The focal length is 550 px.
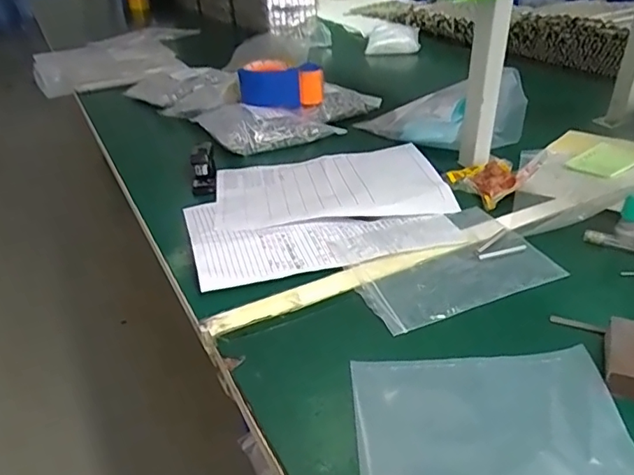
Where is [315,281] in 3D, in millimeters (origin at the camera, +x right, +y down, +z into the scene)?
(-1, 45, 556)

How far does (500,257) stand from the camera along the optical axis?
0.577m

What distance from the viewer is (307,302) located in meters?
0.534

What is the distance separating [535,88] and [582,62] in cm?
14.8

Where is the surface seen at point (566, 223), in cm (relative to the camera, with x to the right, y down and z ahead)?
(27.8, -1.6, 60.3)

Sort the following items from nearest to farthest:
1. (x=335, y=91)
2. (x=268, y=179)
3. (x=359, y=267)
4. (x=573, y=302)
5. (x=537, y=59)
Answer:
(x=573, y=302), (x=359, y=267), (x=268, y=179), (x=335, y=91), (x=537, y=59)

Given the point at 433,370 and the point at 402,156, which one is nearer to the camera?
the point at 433,370

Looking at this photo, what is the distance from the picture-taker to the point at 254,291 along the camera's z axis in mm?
540

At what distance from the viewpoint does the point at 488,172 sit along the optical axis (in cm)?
71.0

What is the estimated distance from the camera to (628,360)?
1.364ft

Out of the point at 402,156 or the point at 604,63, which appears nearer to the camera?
the point at 402,156

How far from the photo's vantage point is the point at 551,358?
1.474 ft

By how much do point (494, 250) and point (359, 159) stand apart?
292 millimetres

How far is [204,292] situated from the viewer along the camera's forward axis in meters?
0.536

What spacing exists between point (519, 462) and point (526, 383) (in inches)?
2.82

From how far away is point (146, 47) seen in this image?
5.244ft

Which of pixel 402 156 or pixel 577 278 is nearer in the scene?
pixel 577 278

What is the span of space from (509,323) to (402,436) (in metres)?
0.159

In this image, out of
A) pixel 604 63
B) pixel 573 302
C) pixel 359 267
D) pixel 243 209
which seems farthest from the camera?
pixel 604 63

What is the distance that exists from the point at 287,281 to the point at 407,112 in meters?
0.431

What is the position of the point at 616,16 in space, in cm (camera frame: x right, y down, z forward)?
(61.2, -45.2, 110.5)

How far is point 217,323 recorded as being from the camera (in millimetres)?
507

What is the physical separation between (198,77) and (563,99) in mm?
844
